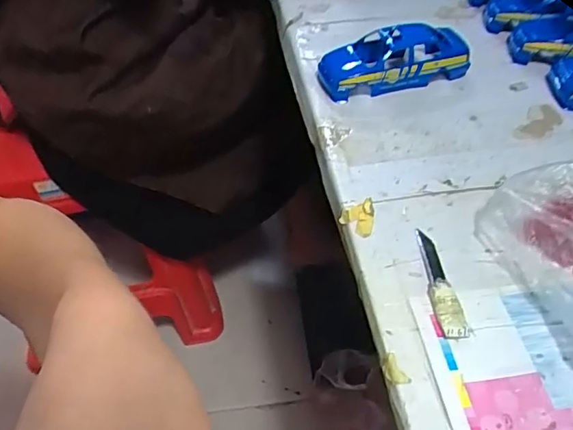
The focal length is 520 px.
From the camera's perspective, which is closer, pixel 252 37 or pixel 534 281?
pixel 534 281

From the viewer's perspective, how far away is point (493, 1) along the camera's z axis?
23.34 inches

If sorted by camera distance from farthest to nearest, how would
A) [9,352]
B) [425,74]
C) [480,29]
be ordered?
[9,352], [480,29], [425,74]

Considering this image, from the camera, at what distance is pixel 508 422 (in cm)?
26.0

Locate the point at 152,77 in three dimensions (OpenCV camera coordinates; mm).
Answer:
(-183, -188, 703)

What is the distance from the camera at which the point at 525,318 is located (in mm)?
301

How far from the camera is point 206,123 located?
766 mm

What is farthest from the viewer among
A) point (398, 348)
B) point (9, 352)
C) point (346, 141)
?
point (9, 352)

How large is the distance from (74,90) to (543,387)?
595 mm

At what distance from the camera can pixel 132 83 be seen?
0.676 metres

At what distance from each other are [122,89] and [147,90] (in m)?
0.033

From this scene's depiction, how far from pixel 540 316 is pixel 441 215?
0.093 m

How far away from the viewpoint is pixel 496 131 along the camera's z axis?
429 millimetres

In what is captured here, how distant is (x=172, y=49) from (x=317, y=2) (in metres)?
0.260

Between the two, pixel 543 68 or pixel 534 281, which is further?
pixel 543 68

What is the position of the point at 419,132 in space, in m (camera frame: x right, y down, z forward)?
(0.111, -0.069, 0.428)

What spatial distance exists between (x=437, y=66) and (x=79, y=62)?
417 mm

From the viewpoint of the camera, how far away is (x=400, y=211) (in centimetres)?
36.1

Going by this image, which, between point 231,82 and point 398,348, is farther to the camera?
point 231,82

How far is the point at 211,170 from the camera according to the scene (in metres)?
0.851

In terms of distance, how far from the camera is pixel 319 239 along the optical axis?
109.6 cm

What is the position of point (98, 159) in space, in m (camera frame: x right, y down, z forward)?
(-0.271, -0.080, 0.742)

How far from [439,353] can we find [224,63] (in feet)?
1.859
